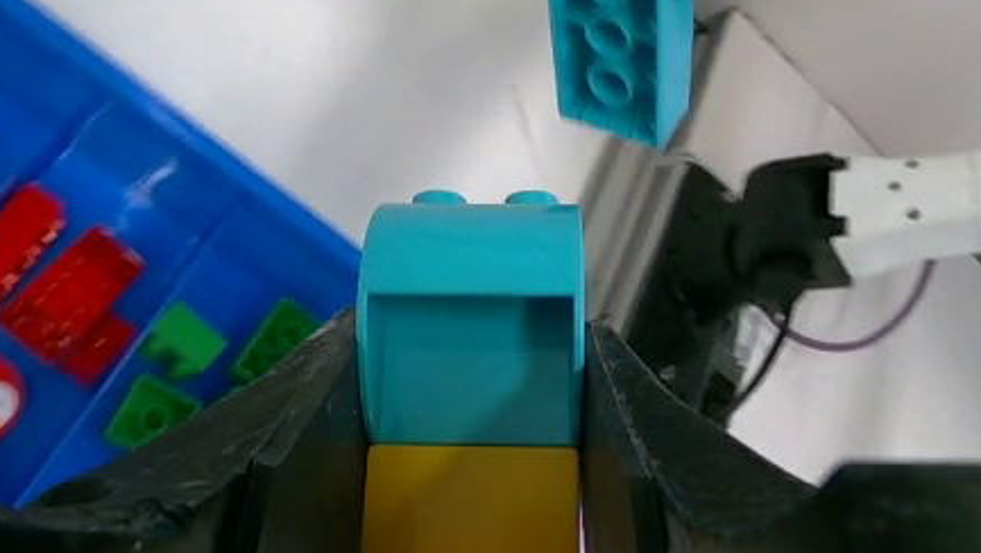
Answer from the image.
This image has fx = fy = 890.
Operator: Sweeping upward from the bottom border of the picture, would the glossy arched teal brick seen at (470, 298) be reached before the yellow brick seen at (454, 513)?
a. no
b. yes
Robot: a
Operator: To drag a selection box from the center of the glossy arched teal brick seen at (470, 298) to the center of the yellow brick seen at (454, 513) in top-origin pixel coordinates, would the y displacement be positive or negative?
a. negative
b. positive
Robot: b
